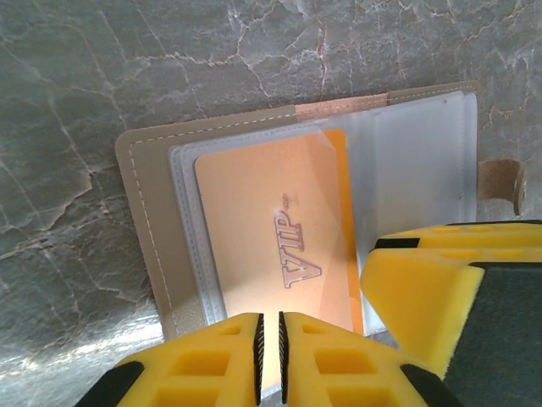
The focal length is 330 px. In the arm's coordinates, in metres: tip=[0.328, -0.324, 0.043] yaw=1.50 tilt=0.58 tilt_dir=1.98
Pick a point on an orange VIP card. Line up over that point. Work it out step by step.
Orange VIP card: pixel (271, 238)
Where the gripper would land: (235, 293)
Gap right in the picture ~ 0.014 m
Gap up in the picture ~ 0.018 m
Picture right, in the arm's axes = (cos(yaw), sin(yaw)) = (cos(1.50), sin(1.50)) = (0.071, 0.997)
Picture up, in the arm's axes = (-sin(yaw), cos(yaw)) = (-0.997, 0.071)
Move = gap right * picture right + gap up * picture up = 0.014 * (0.071, 0.997) + 0.018 * (-0.997, 0.071) = (-0.017, 0.015) m
Goal = tip + move = (0.328, -0.324) + (-0.017, 0.015) = (0.311, -0.309) m
Length of the move = sqrt((-0.017)**2 + 0.015**2) = 0.023 m
Lined up already (within 0.02 m)? 0.023 >= 0.02, so no
